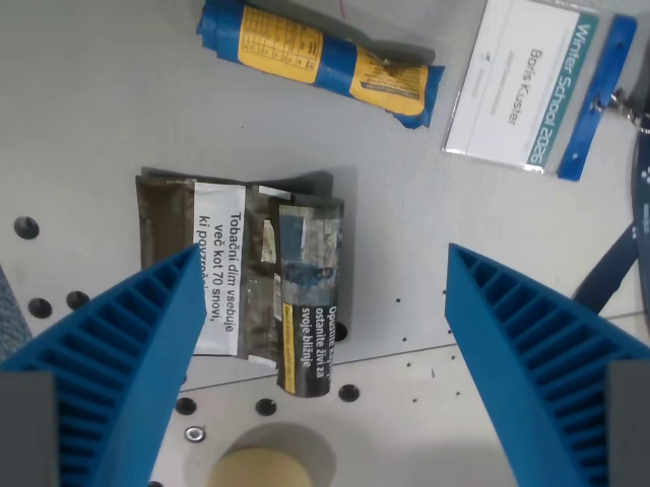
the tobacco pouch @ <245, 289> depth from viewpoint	18 in.
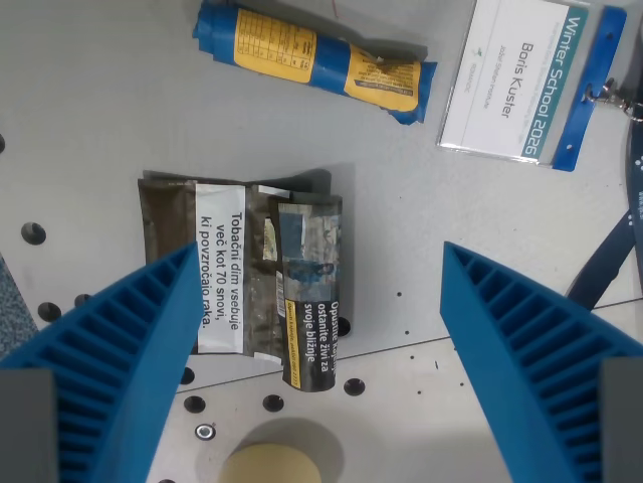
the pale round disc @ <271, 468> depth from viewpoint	20 in.
